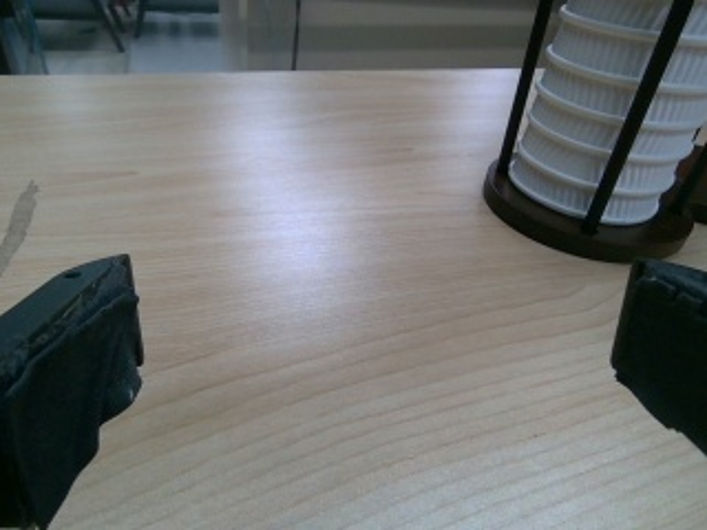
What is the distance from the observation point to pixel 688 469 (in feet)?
0.49

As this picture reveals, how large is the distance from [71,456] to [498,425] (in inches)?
4.92

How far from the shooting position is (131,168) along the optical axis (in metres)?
0.26

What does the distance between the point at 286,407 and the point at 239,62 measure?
1.50 m

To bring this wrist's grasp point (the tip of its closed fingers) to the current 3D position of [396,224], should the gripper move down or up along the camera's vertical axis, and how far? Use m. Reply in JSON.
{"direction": "up", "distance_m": 0.023}

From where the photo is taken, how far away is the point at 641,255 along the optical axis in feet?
0.78

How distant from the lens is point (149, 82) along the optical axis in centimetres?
38.8

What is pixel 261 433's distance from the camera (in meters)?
0.14

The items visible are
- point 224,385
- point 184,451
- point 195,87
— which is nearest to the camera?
point 184,451

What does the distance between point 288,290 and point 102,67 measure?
2843mm

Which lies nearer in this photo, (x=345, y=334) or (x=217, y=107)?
(x=345, y=334)

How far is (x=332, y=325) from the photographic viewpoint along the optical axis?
0.598 feet

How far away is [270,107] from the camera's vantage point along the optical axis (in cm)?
36.7

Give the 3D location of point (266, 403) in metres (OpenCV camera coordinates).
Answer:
(-0.028, 0.044, 0.151)

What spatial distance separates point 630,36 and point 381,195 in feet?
0.43

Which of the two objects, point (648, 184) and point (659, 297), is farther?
point (648, 184)

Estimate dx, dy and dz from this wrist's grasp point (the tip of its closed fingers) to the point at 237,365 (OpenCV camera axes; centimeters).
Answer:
(-4.3, 3.2, 4.9)

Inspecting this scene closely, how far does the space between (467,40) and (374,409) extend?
5.769ft

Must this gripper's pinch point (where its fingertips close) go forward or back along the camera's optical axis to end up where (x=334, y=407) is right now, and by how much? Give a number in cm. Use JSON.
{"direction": "forward", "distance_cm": 4.0}

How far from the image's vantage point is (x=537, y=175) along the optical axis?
254mm

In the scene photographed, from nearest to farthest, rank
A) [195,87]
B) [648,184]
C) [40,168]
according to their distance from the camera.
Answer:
[648,184], [40,168], [195,87]

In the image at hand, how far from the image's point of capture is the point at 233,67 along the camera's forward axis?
5.032 ft

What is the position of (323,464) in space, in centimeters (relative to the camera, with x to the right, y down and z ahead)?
(-0.9, 5.7, 13.6)

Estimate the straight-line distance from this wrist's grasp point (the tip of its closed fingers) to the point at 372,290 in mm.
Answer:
90

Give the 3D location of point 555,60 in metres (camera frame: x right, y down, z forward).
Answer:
(0.095, -0.097, 0.231)

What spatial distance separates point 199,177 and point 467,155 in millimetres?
176

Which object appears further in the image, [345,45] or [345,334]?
[345,45]
